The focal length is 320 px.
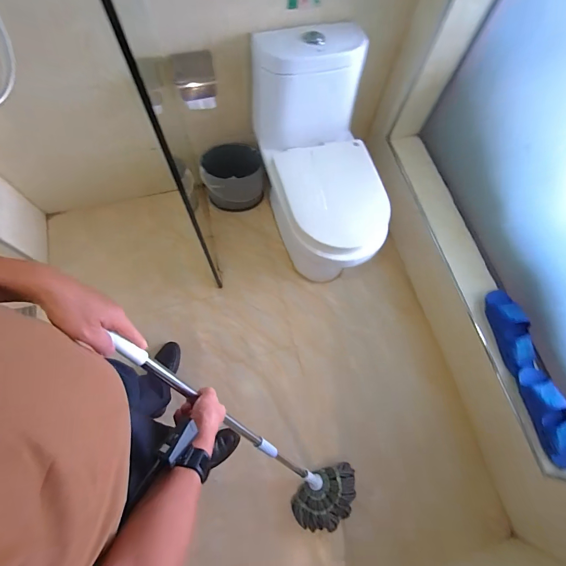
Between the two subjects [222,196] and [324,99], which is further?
[222,196]

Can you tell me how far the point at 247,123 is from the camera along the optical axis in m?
1.32

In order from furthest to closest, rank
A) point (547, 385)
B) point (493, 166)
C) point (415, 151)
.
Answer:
point (415, 151), point (493, 166), point (547, 385)

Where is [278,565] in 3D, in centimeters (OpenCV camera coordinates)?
(-2.0, 111.7, 128.0)

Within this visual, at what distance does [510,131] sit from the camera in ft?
3.83

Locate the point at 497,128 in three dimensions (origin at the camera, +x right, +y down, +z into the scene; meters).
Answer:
(0.785, -0.568, 1.189)

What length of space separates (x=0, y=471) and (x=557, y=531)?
1.53 metres

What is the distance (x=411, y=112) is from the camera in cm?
133.9

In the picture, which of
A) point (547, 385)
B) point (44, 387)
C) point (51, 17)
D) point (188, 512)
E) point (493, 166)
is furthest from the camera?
point (493, 166)

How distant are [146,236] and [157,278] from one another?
234mm

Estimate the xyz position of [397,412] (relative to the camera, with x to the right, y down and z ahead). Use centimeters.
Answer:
(50.0, 56.6, 141.3)

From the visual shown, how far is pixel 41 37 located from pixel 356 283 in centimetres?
144.2

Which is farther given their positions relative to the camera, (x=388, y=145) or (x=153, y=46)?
(x=388, y=145)

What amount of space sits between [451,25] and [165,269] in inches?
55.88

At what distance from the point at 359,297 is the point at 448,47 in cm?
99.4

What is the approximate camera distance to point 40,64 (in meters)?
1.07

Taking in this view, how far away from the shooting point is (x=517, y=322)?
1157 millimetres

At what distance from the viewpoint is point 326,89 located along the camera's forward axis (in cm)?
113.7

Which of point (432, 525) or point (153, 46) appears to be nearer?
point (153, 46)

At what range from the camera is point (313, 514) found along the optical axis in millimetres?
1220

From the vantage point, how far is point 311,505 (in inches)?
48.08

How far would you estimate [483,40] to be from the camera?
1075 millimetres

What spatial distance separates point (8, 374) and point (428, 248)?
1.46 metres
